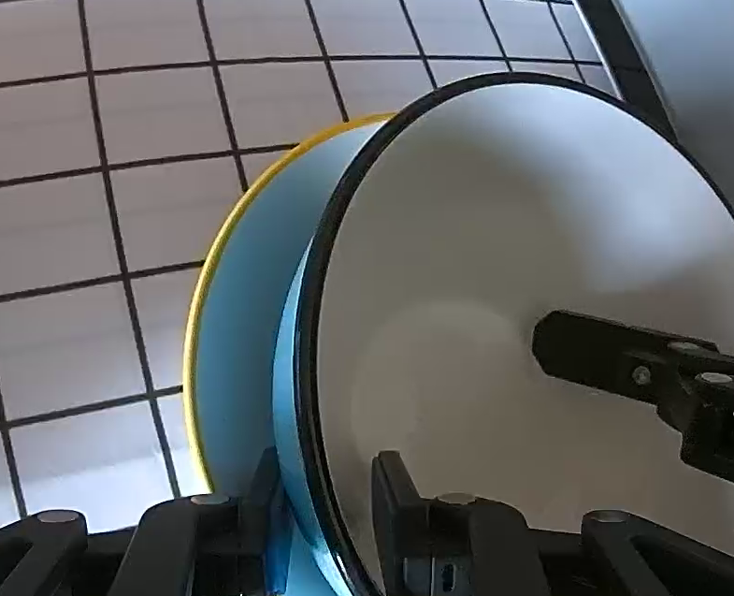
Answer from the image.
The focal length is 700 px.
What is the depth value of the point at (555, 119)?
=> 157 mm.
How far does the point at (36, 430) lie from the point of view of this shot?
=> 191 mm.
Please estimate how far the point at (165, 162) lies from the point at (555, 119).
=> 139 mm.
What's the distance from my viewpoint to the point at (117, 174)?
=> 226 mm.
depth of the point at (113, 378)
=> 206 mm.
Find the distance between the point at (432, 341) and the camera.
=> 183 mm.
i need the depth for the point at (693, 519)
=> 171 mm.
